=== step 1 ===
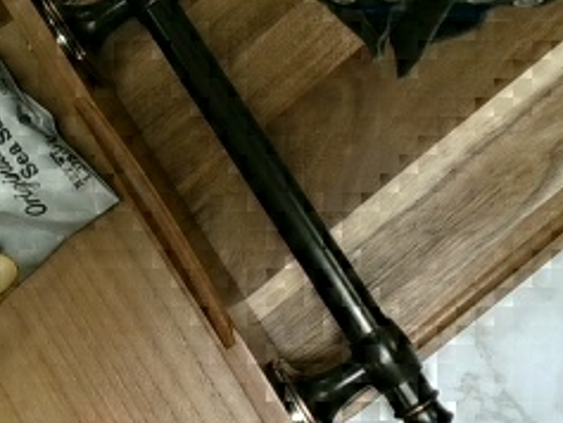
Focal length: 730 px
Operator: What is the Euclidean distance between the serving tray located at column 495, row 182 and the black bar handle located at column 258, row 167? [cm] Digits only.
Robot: 14.8
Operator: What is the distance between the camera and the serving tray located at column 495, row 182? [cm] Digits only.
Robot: 42.8
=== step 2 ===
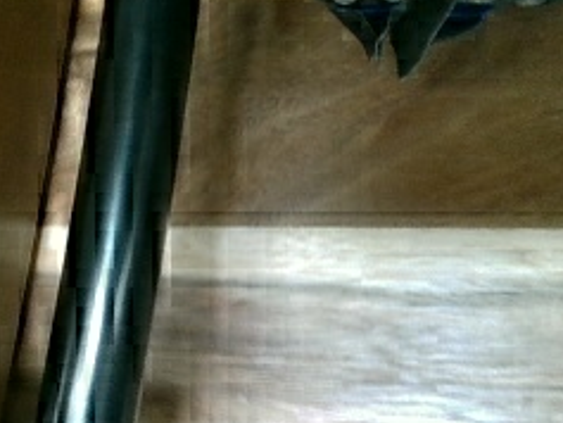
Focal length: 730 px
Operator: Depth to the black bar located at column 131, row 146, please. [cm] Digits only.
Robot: 15.9
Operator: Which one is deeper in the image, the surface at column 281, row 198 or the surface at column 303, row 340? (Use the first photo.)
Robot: surface at column 303, row 340
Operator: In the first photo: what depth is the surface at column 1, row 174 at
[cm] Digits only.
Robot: 37.9
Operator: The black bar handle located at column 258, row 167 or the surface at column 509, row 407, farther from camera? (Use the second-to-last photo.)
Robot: surface at column 509, row 407
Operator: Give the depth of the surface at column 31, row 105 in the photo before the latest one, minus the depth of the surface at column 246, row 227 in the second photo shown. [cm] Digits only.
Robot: 18.0
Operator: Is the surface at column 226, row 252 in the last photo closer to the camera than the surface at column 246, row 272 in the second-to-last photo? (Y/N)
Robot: Y.
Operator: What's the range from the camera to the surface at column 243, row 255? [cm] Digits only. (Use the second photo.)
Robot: 22.2
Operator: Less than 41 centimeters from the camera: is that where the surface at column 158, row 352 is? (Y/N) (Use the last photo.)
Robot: Y.
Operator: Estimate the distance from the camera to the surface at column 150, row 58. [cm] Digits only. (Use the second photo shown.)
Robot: 16.1
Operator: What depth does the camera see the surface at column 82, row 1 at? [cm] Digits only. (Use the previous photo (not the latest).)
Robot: 44.3
